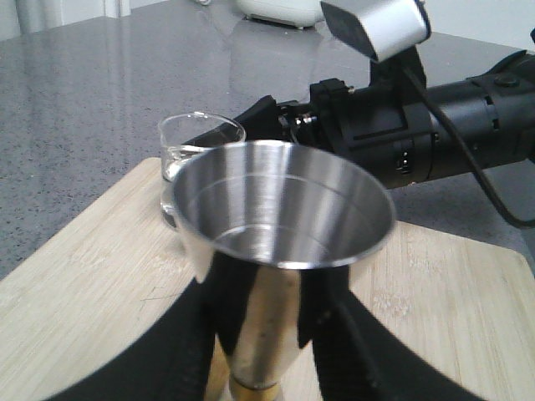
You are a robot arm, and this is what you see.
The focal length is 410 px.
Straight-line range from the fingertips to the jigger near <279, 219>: 2.3 cm.
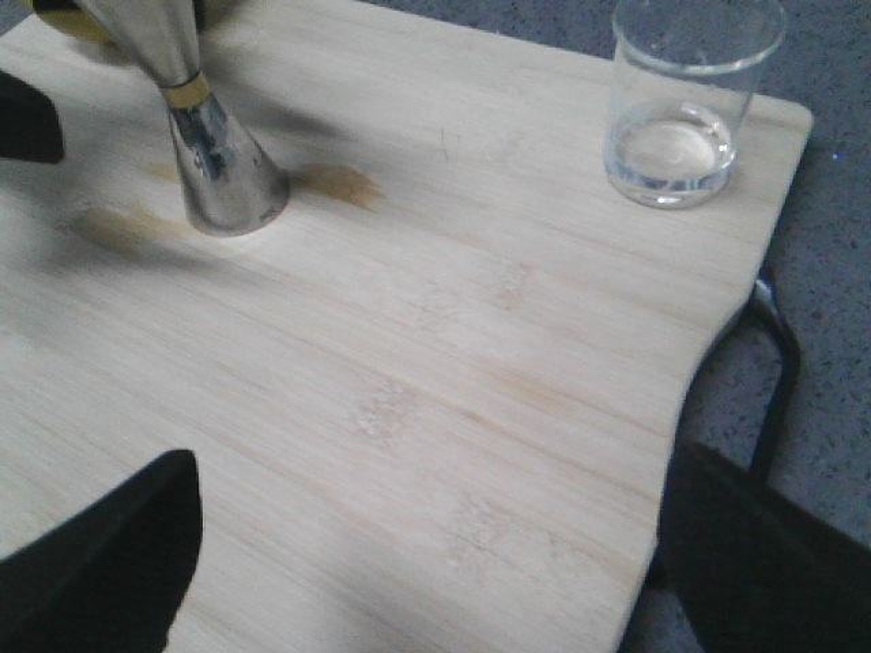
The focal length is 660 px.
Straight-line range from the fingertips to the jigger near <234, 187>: 15.9 cm.
